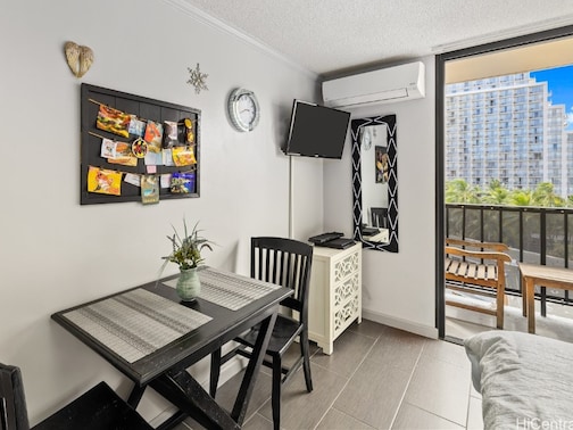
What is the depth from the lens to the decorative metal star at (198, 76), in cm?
202.5
